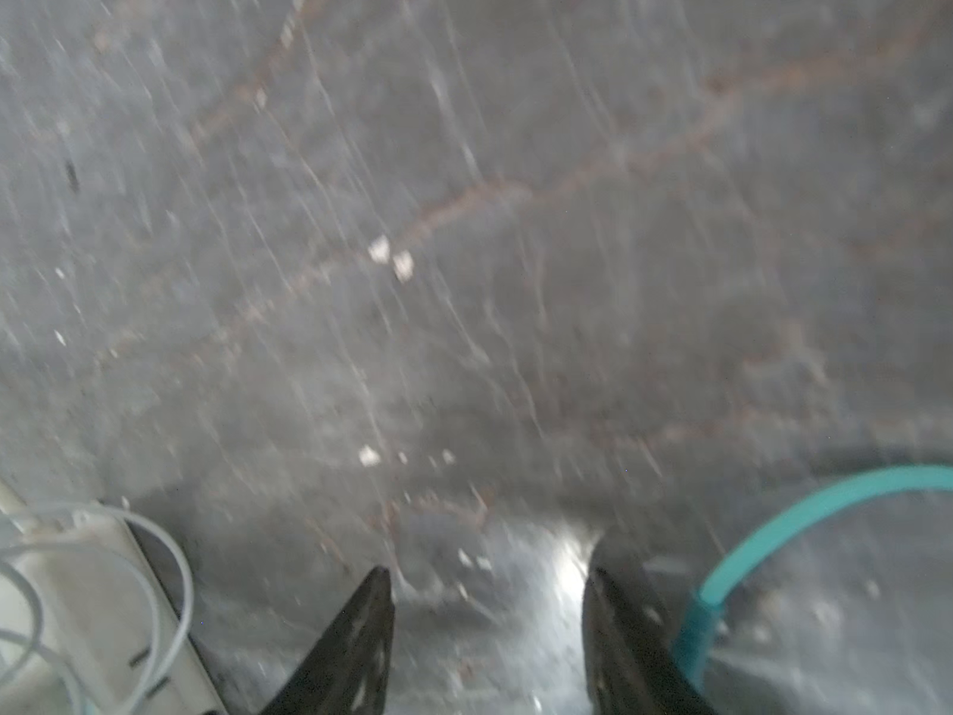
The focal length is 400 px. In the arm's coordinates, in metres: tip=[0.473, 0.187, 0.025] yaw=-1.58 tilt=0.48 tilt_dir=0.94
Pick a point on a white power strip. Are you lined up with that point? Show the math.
White power strip: pixel (95, 606)
Going straight down, the gripper lands at: (501, 556)
Offset right in the image ≈ -0.161 m
Offset up in the image ≈ -0.052 m
Image right, in the arm's axes = (cos(yaw), sin(yaw)) = (cos(-1.58), sin(-1.58)) = (-0.009, -1.000)
Image up, in the arm's axes = (-sin(yaw), cos(yaw)) = (1.000, -0.009)
Move = offset right × image right + offset up × image up = -0.161 × (-0.009, -1.000) + (-0.052) × (1.000, -0.009) = (-0.051, 0.161) m
New position = tip + move = (0.473, 0.187) + (-0.051, 0.161) = (0.422, 0.348) m
Distance to move = √((-0.051)² + 0.161²) = 0.169 m
Lined up (within 0.02 m)? 0.169 ≥ 0.02, so no
